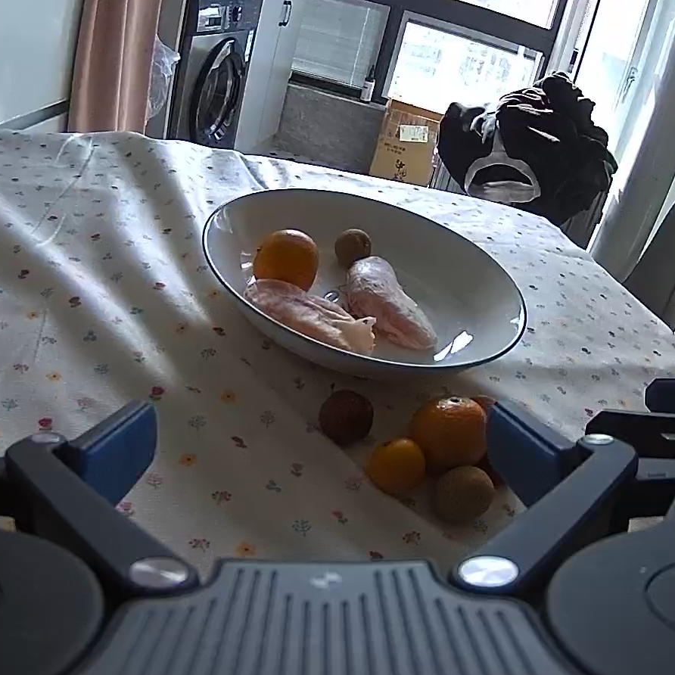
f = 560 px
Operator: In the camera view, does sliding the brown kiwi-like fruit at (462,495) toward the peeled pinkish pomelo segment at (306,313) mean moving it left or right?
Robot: left
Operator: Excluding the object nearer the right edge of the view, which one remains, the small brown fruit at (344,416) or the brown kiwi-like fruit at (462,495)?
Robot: the small brown fruit
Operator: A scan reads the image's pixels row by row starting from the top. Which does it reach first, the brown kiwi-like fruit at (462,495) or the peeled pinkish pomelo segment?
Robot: the peeled pinkish pomelo segment
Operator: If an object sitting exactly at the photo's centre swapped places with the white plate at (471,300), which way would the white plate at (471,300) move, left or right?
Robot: left
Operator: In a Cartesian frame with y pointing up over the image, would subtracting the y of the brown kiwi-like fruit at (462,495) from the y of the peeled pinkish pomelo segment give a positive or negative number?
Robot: positive
